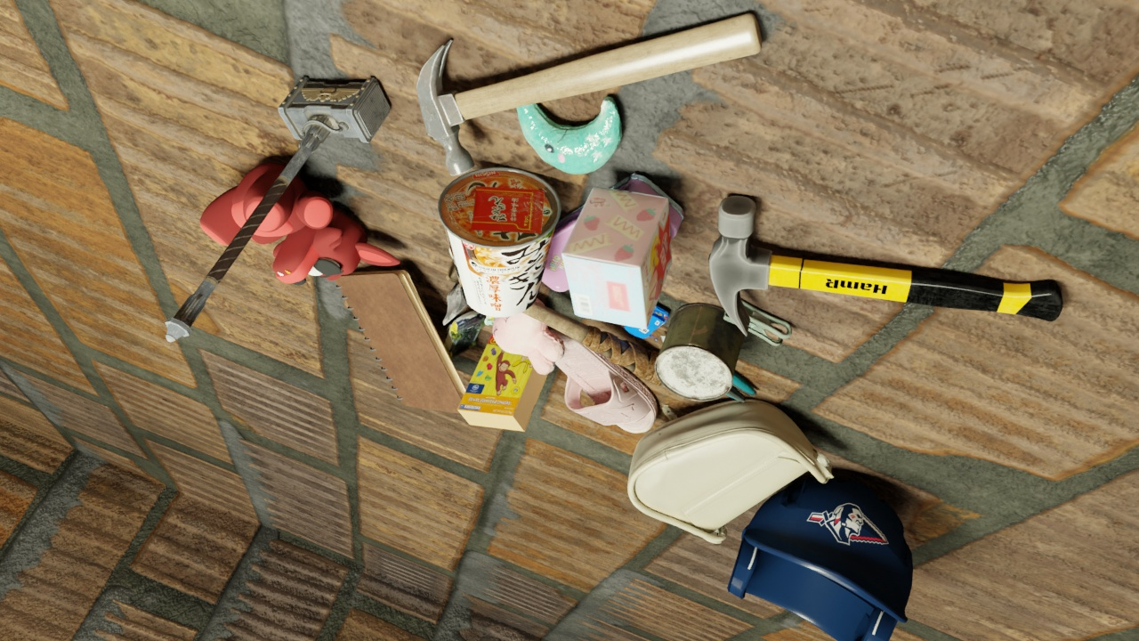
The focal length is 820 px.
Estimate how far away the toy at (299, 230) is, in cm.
101.1
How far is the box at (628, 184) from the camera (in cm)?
88.3
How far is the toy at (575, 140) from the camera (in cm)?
77.4
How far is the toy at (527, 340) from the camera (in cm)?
105.5
